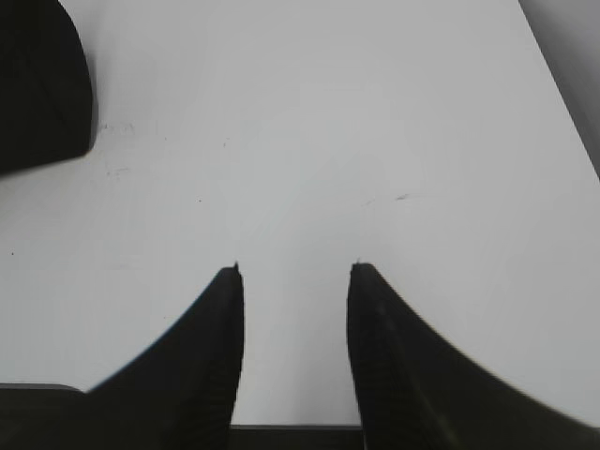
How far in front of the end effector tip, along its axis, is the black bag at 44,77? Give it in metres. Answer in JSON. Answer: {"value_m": 0.278}
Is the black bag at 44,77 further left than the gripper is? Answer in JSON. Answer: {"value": true}
